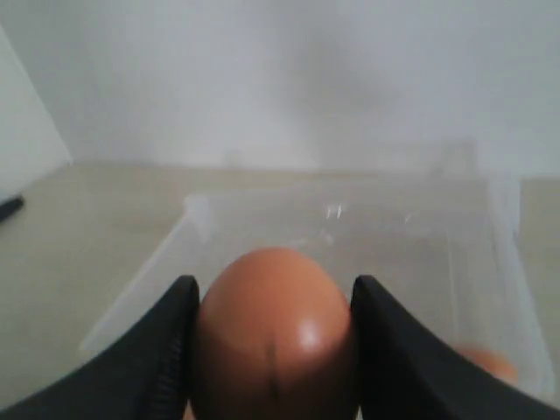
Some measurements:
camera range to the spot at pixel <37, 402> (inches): 2.5
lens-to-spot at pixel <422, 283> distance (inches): 15.9
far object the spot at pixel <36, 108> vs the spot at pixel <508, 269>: spot at pixel <36, 108>
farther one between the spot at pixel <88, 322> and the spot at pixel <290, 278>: spot at pixel <88, 322>
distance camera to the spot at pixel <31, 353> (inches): 17.6
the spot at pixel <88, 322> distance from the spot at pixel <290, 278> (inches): 17.7
